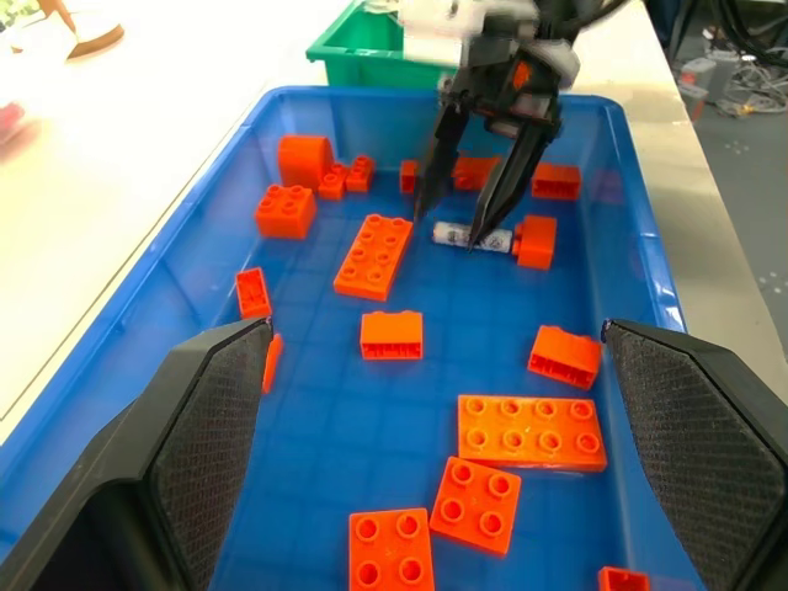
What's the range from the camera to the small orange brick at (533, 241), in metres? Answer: In camera coordinates, the small orange brick at (533, 241) has a depth of 0.277 metres.
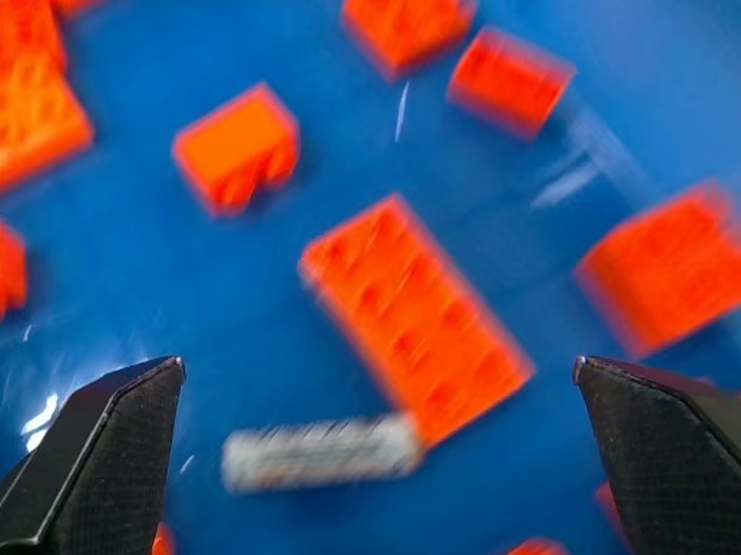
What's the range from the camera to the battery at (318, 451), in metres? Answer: In camera coordinates, the battery at (318, 451) has a depth of 0.141 metres.
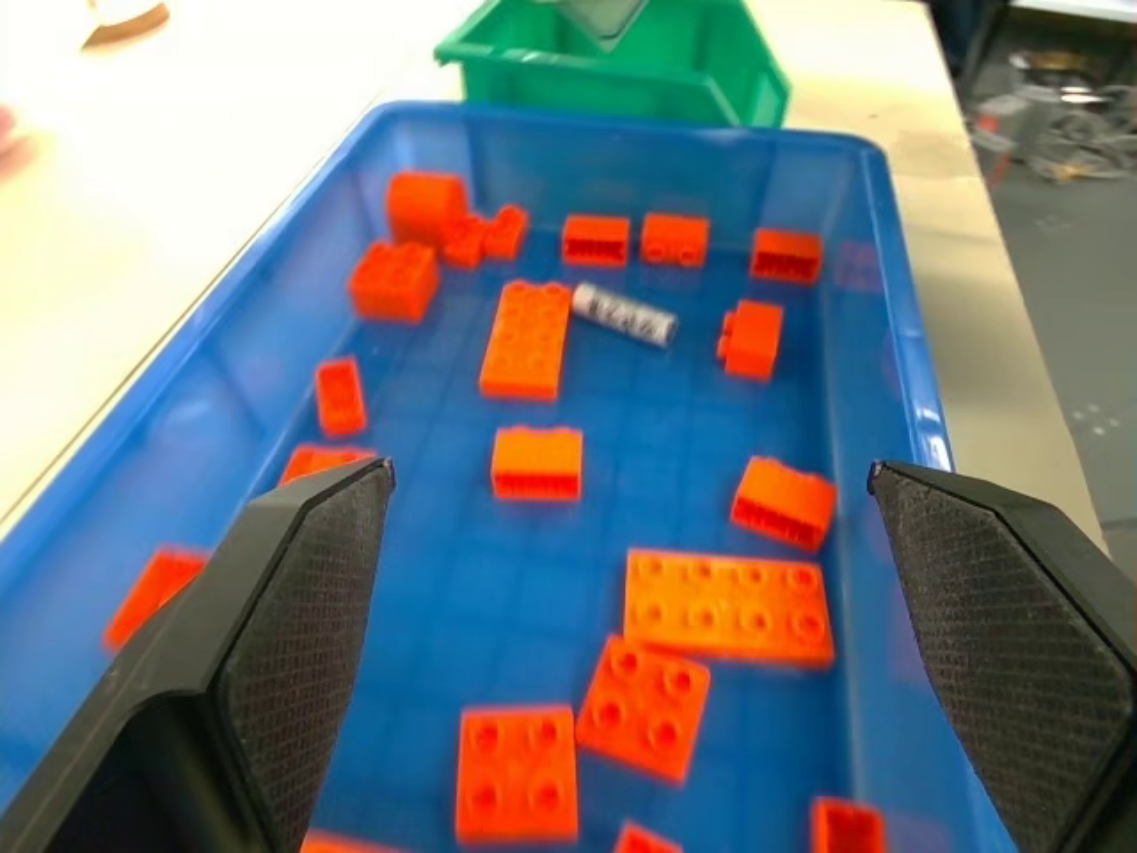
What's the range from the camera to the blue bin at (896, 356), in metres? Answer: In camera coordinates, the blue bin at (896, 356) has a depth of 0.215 metres.
